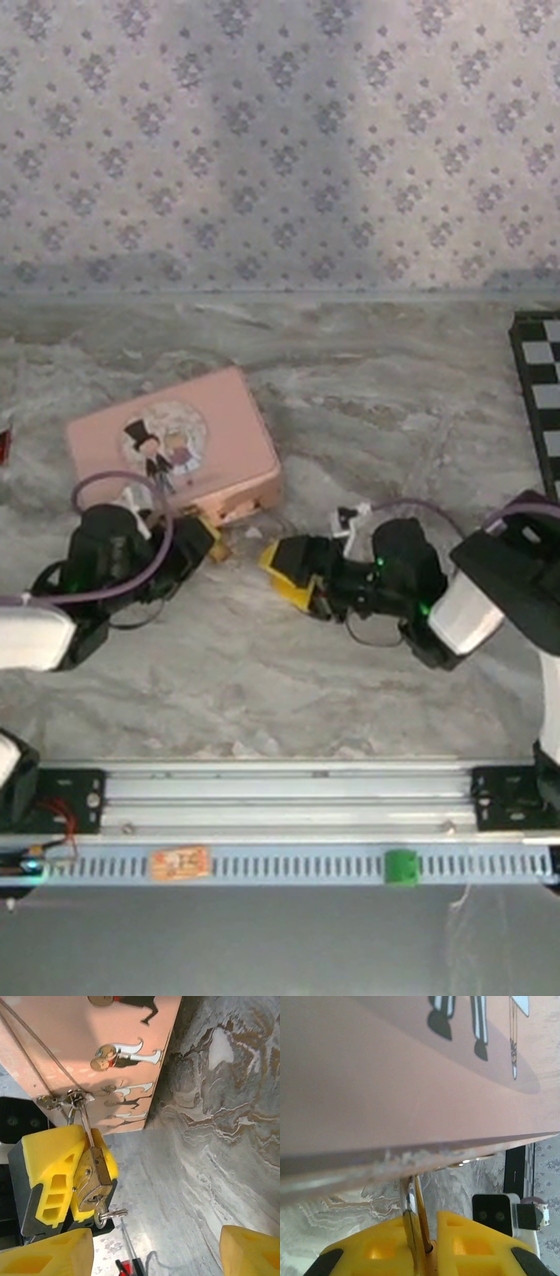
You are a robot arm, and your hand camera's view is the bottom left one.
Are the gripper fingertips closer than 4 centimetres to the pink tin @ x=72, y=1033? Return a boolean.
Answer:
false
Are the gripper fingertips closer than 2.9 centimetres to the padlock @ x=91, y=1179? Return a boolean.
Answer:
false
